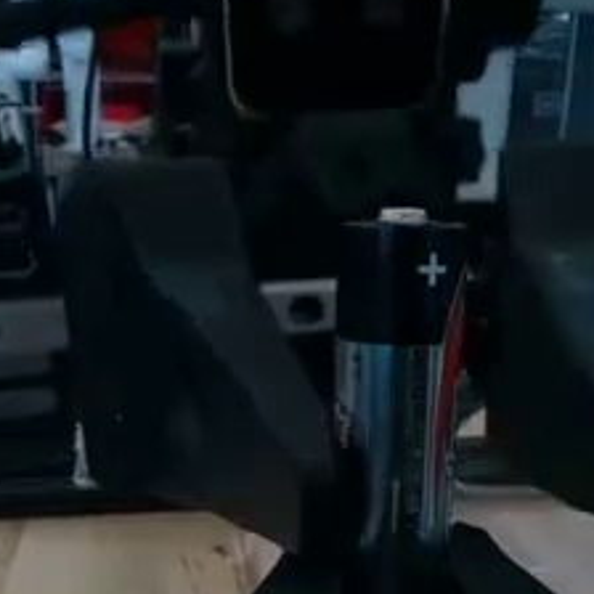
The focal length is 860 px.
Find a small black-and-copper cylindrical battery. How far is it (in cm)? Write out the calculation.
Pixel: (407, 253)
Opposite edges: (334, 428), (455, 433)
Span in pixels = √((455 − 334)² + (433 − 428)²) = 121 px
Actual span ≈ 1.4 cm
Depth = focal length × actual span / span in pixels = 860 × 1.4 / 121 = 10.0 cm
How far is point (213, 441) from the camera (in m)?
0.12
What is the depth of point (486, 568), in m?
0.09
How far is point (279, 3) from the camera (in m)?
0.16
